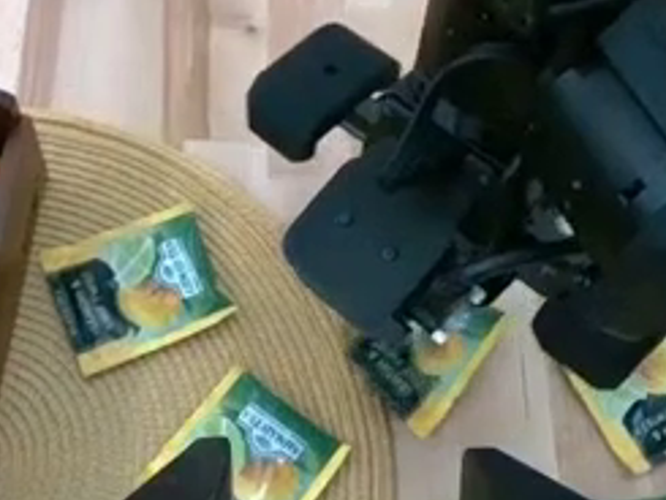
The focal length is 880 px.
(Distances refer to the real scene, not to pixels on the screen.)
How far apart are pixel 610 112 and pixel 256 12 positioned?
1.027ft

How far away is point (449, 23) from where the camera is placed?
0.271 meters

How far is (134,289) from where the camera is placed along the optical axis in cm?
40.5

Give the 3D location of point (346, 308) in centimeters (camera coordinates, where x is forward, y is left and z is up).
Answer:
(28.8, -0.4, -2.0)

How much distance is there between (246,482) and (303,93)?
0.537 ft

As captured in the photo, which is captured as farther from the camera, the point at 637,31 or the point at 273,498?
the point at 273,498

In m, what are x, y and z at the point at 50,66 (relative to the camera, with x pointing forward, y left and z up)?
(0.464, 0.149, 0.096)

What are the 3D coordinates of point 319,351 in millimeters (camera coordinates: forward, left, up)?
(409, 7, -48)

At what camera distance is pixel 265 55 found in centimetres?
48.5

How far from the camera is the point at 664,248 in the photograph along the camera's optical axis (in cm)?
21.3

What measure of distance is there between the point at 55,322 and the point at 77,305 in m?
0.013

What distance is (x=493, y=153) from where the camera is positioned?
0.286m

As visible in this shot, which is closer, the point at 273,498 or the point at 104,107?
the point at 273,498

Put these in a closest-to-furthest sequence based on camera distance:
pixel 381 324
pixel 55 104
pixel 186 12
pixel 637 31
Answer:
pixel 637 31 → pixel 381 324 → pixel 55 104 → pixel 186 12

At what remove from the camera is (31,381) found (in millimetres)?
384

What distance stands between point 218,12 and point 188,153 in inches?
3.69

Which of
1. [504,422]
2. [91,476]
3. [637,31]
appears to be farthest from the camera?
[504,422]

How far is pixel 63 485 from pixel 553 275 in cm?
21.9

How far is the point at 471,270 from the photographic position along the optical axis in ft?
0.972

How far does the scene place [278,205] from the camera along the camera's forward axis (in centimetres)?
44.5

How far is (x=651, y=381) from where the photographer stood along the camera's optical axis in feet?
1.388

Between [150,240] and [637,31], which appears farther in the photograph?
[150,240]

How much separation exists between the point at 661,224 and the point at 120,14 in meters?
0.356
